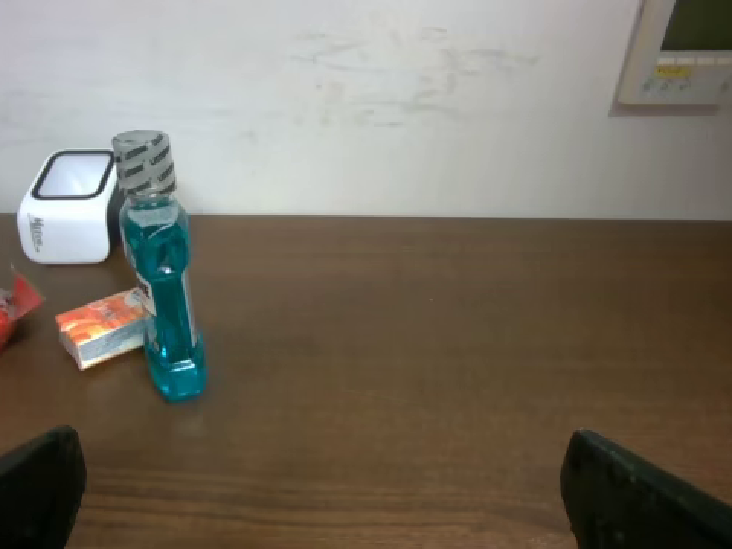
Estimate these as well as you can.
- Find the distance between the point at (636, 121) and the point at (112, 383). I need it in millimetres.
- 609 millimetres
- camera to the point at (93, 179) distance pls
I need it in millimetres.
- 497 millimetres
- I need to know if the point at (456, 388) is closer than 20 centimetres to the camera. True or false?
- false
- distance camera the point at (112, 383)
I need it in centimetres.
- 34.2 centimetres
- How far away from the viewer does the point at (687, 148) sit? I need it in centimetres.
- 61.4 centimetres
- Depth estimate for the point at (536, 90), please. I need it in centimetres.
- 57.0 centimetres
